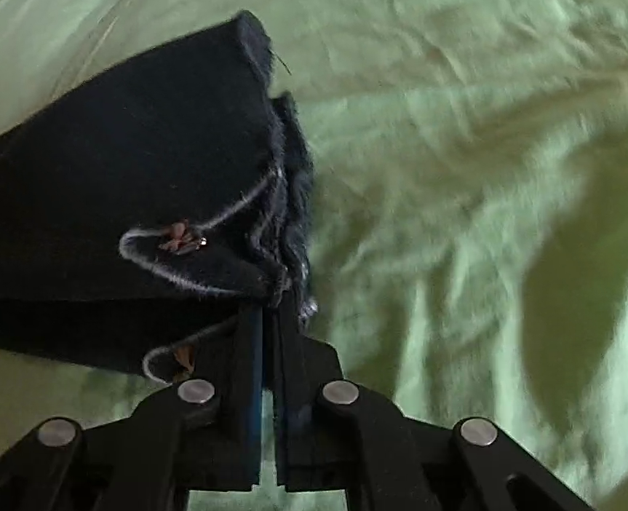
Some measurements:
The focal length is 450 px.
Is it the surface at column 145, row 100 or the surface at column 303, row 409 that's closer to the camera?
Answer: The surface at column 303, row 409 is closer to the camera.
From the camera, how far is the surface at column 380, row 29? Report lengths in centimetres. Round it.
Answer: Looks like 20cm.
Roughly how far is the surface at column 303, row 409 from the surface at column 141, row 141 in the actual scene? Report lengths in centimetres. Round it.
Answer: 12cm or so.
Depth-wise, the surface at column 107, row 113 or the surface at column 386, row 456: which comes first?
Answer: It looks like the surface at column 386, row 456 is nearer.
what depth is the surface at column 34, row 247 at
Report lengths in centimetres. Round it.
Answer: Estimated at 15cm.
